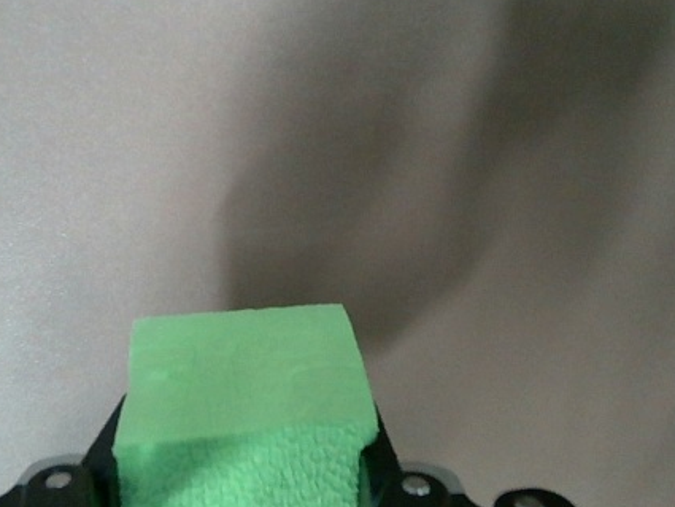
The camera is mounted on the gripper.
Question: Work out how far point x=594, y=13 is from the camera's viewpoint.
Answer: I'd estimate 21.3 cm.

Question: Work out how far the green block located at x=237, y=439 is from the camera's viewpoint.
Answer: I'd estimate 13.0 cm.

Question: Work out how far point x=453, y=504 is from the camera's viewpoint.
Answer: I'd estimate 11.7 cm.

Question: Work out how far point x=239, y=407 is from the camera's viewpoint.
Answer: I'd estimate 13.6 cm.

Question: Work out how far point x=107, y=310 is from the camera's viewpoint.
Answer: I'd estimate 21.7 cm.

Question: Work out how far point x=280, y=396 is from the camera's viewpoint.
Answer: I'd estimate 14.0 cm.

